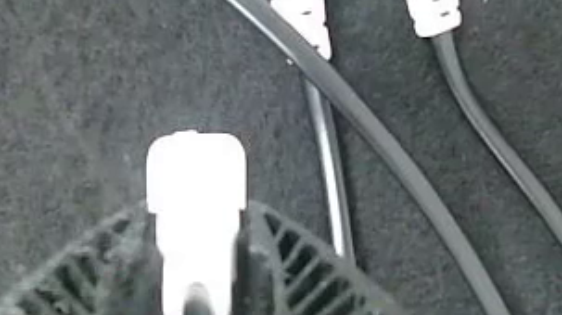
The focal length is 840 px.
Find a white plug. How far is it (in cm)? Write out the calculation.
Location: (199, 210)
Edges: (154, 231), (240, 231)
Apparent size = 240 - 154 = 86 px
True size ≈ 1.3 cm
Depth = focal length * true size / apparent size = 840 * 1.3 / 86 = 12.7 cm
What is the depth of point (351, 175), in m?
0.18
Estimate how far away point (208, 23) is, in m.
0.17
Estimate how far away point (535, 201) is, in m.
0.17
